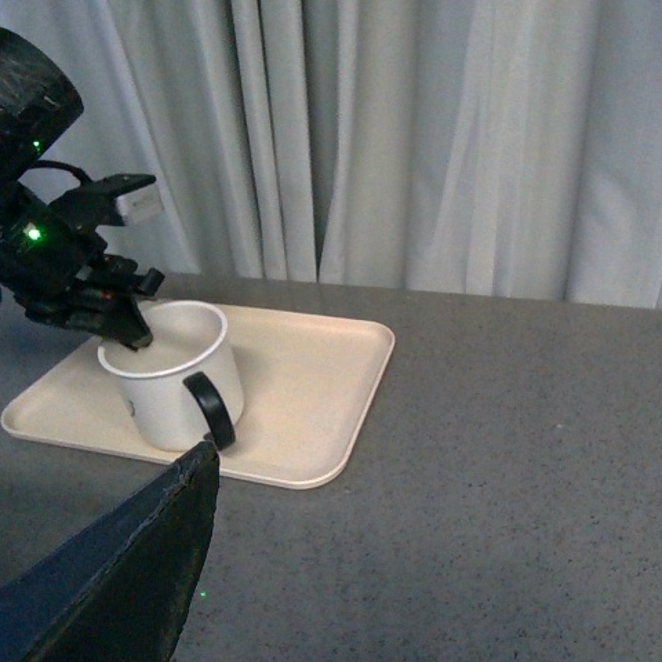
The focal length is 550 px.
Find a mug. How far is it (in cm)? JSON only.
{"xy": [178, 382], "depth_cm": 40.0}
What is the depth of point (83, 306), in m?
0.396
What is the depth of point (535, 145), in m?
0.563
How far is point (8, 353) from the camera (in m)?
0.564
